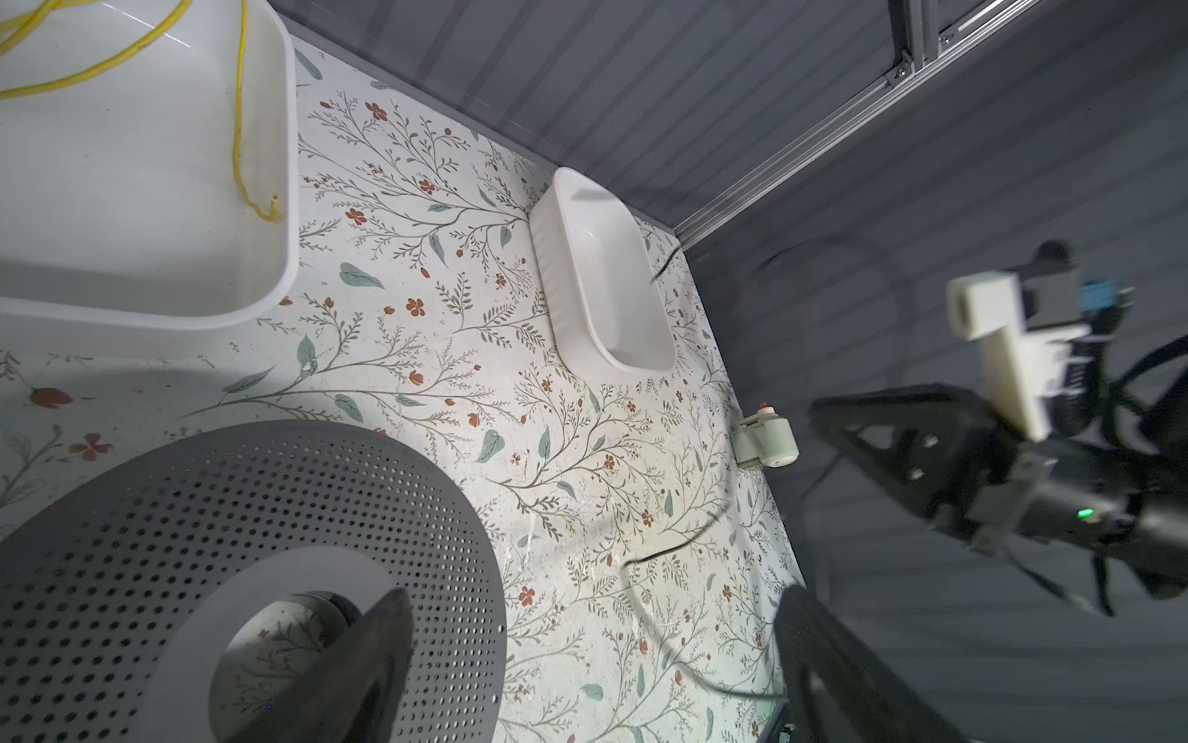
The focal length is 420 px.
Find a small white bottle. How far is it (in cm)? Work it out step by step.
Position in the image: (765, 443)
Edges: (732, 450), (790, 429)
Size in the image = sqrt((790 - 732)^2 + (450 - 429)^2) = 62 px
True size: about 9.3 cm
Distance = focal length * true size / size in the image = 420 * 9.3 / 62 = 63.0 cm
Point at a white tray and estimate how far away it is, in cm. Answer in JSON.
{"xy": [129, 192], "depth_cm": 23.5}
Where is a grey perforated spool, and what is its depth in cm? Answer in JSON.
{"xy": [161, 514], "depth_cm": 15.6}
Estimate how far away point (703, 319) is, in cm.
80.5
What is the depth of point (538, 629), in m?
0.324
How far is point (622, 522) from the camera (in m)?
0.435
